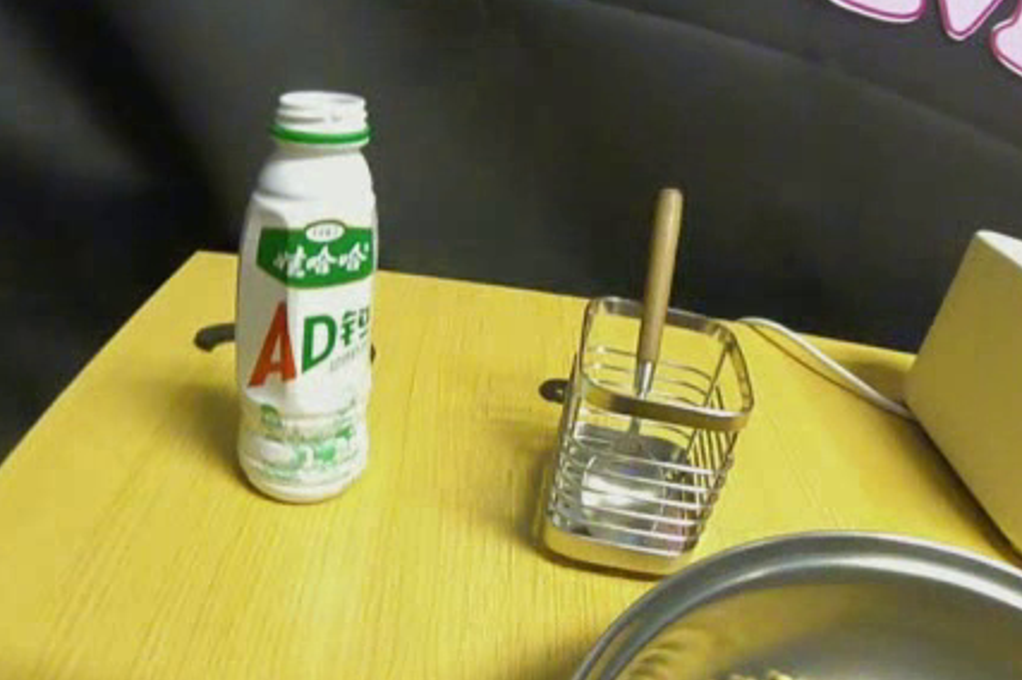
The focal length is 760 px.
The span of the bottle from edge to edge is 6 cm.
